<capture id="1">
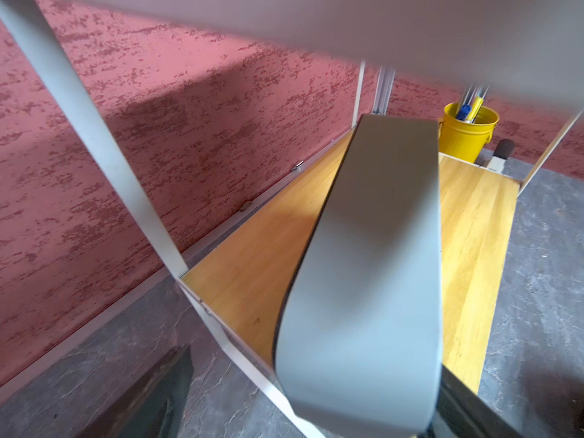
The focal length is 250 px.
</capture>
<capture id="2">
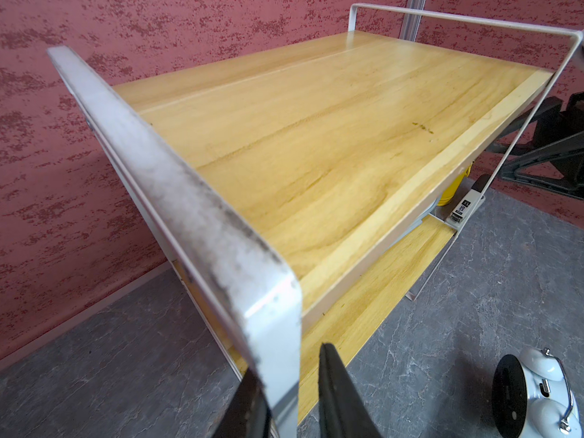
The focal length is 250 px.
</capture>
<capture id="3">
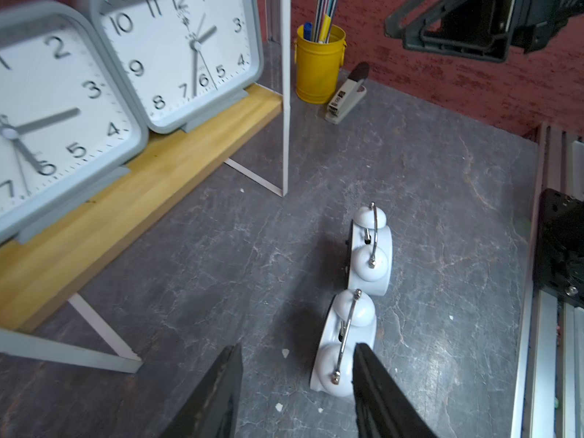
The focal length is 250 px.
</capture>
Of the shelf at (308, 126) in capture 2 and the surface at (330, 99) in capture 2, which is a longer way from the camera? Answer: surface at (330, 99) in capture 2
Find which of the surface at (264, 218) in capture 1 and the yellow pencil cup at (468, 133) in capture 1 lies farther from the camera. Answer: yellow pencil cup at (468, 133) in capture 1
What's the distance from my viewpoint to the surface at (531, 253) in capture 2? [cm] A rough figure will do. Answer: 49
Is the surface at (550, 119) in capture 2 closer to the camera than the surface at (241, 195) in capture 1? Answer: yes
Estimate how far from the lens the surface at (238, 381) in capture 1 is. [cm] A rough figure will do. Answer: 29
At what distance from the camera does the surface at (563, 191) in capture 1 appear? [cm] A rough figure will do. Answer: 49
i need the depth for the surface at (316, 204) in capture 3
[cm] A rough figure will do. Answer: 41
